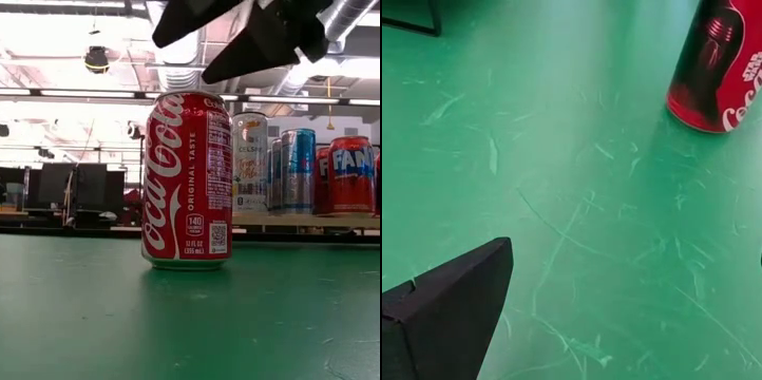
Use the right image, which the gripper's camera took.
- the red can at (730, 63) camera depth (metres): 0.225
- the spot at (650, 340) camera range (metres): 0.159
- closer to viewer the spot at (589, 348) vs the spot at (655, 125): spot at (589, 348)
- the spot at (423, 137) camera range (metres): 0.238
